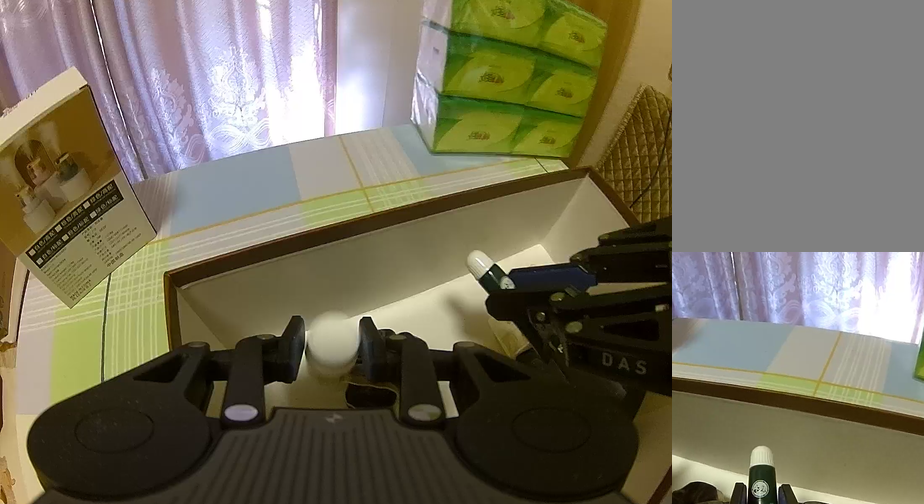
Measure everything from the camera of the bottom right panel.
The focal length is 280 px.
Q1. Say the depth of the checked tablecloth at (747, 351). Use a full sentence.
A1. In camera coordinates, the checked tablecloth at (747, 351) has a depth of 0.384 metres.

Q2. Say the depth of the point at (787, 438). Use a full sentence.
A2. In camera coordinates, the point at (787, 438) has a depth of 0.189 metres.

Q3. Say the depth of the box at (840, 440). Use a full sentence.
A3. In camera coordinates, the box at (840, 440) has a depth of 0.176 metres.

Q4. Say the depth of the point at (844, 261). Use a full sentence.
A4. In camera coordinates, the point at (844, 261) has a depth of 1.150 metres.

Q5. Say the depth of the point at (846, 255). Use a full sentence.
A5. In camera coordinates, the point at (846, 255) has a depth of 1.128 metres.

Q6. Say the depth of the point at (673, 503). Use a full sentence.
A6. In camera coordinates, the point at (673, 503) has a depth of 0.198 metres.

